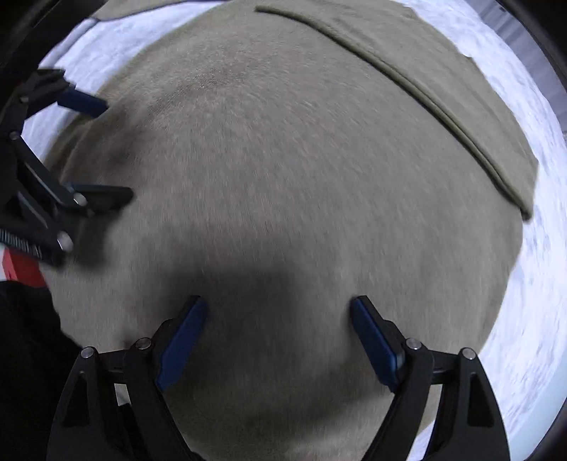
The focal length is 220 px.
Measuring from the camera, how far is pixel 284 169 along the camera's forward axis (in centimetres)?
12.6

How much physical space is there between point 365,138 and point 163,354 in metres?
0.167

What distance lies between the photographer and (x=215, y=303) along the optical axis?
11.9 centimetres

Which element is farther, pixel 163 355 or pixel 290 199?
pixel 290 199

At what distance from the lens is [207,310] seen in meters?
0.118

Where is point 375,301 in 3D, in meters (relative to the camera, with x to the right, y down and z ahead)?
(0.058, 0.038, 0.123)

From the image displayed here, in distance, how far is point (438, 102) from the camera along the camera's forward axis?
0.460 ft

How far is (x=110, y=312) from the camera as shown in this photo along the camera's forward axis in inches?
4.45

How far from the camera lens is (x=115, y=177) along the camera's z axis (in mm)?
120

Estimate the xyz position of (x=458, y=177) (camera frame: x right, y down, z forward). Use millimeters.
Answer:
(149, -53, 134)

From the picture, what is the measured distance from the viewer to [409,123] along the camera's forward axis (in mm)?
135

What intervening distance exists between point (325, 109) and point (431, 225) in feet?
0.362

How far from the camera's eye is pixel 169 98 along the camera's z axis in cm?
12.4

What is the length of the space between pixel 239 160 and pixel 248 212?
0.033m

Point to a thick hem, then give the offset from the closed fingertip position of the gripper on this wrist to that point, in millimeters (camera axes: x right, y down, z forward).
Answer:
(442, 106), offset (159, -169, 11)

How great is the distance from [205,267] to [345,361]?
10.4 cm
